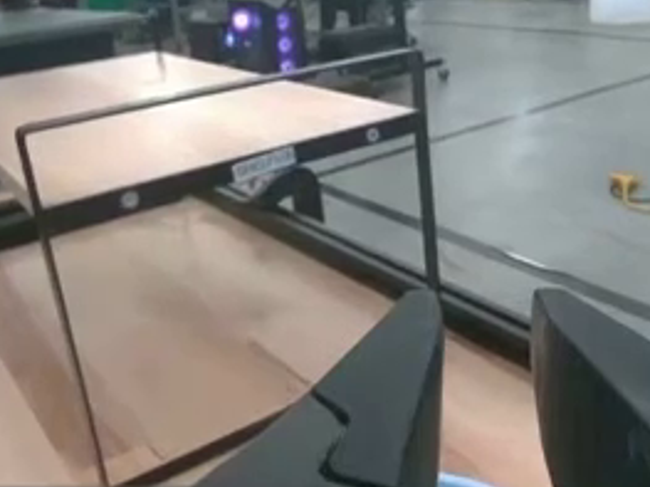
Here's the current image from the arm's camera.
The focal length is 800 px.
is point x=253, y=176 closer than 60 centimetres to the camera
Yep.
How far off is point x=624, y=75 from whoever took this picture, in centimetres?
It's about 459.4 centimetres away.
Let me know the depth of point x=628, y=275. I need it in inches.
Maybe 96.8 inches.
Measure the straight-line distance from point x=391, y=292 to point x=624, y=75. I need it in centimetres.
~450.9 centimetres
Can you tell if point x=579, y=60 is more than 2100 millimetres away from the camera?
Yep.
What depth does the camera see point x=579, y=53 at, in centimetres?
The depth is 495.0 centimetres.
